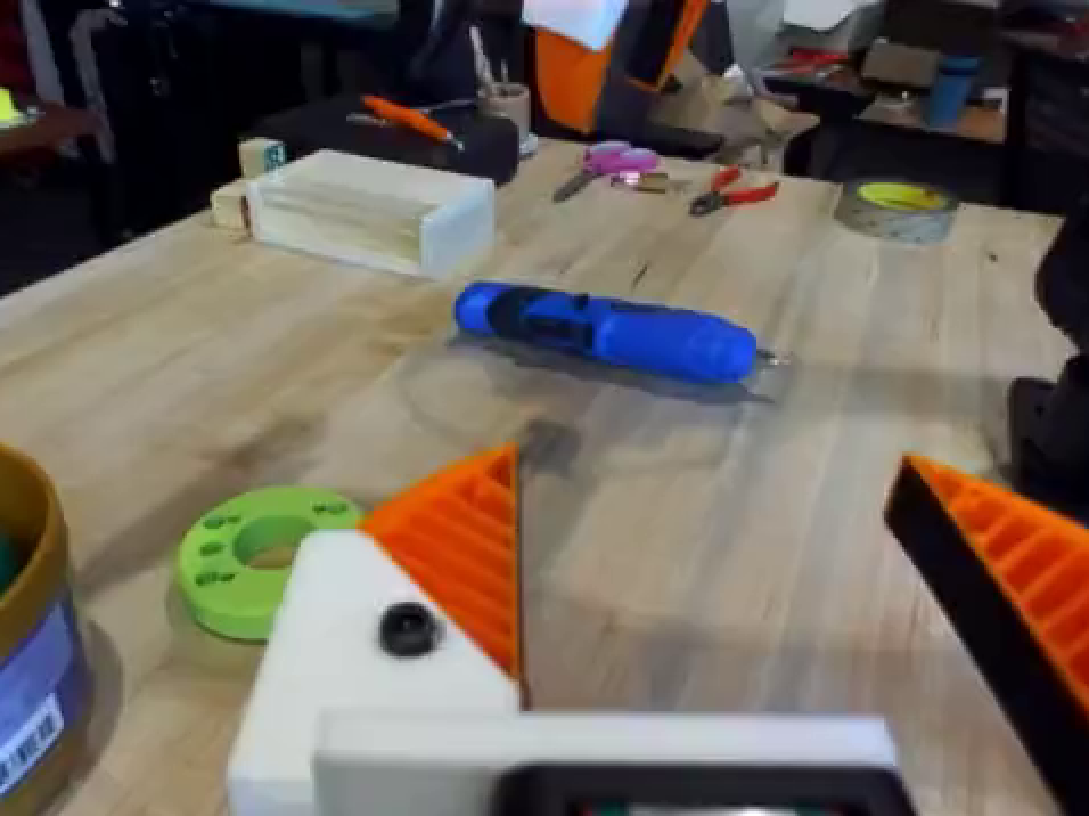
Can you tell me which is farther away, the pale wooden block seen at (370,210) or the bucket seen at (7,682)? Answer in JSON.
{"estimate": "pale wooden block"}
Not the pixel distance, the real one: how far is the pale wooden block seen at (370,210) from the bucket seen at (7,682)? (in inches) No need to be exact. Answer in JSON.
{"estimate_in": 20}
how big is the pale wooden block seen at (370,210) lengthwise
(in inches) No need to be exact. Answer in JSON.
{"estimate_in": 8}
